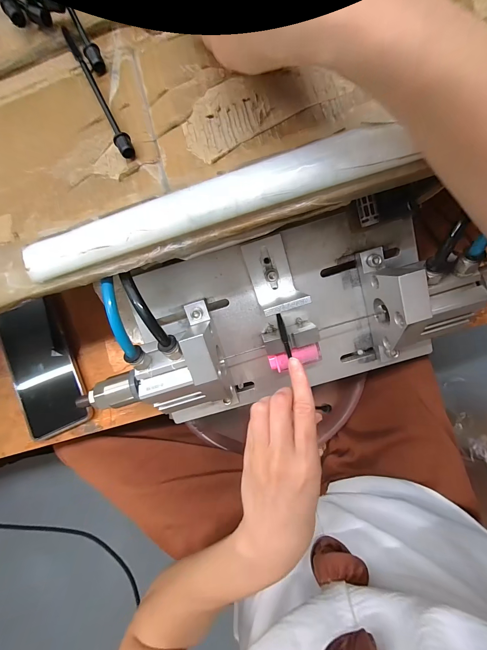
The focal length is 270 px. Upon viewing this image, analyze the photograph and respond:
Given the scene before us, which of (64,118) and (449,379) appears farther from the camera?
(449,379)

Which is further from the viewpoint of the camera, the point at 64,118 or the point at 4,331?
the point at 4,331

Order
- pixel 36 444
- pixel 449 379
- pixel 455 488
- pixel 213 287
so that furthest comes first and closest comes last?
pixel 449 379
pixel 455 488
pixel 36 444
pixel 213 287

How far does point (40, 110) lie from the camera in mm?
200

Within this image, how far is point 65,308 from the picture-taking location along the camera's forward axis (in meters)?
0.34

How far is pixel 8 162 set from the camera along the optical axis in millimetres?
198

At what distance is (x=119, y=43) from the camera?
0.644 ft

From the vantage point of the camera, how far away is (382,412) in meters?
0.43

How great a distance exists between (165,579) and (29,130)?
426mm

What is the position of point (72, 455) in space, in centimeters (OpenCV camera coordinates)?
(-24.6, 18.7, 39.5)

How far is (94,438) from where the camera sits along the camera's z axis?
15.58 inches

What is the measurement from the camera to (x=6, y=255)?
0.19m

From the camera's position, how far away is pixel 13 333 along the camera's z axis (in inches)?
13.21

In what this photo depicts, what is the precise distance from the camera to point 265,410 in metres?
0.22

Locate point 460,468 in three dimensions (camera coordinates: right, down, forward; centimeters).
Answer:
(30.3, 20.1, 38.3)

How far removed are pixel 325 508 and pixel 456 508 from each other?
0.563 feet

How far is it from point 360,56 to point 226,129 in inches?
3.81

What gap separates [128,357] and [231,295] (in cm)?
10.9

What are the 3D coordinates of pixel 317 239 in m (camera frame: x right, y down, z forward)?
(0.069, -0.079, 0.256)

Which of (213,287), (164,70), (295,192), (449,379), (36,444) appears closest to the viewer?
(295,192)

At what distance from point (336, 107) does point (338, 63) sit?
0.07 meters

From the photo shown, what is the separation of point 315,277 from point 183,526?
37.4cm
